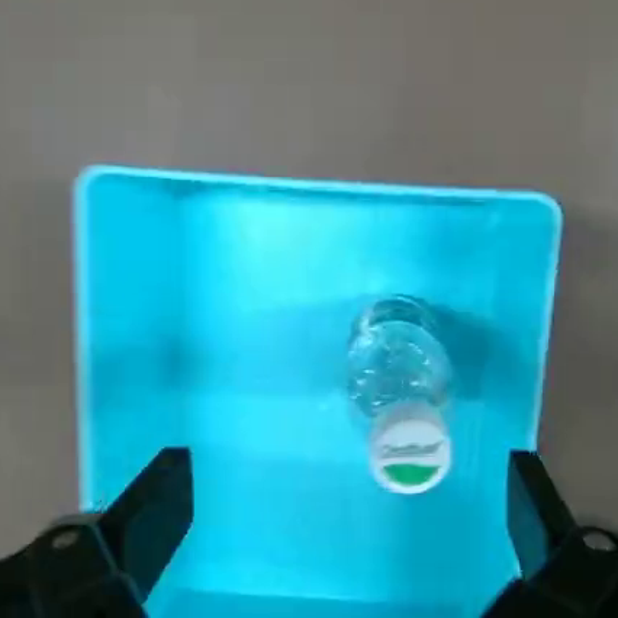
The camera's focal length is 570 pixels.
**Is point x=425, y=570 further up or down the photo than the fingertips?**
Down.

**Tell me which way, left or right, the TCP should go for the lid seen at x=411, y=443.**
Right.

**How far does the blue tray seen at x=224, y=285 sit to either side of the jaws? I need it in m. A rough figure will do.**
0.10 metres left.

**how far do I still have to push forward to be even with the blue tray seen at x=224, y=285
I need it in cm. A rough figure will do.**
~23 centimetres.

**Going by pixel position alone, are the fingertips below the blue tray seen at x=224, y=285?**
Yes.

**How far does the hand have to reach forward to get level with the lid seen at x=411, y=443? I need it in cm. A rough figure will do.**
~5 centimetres.

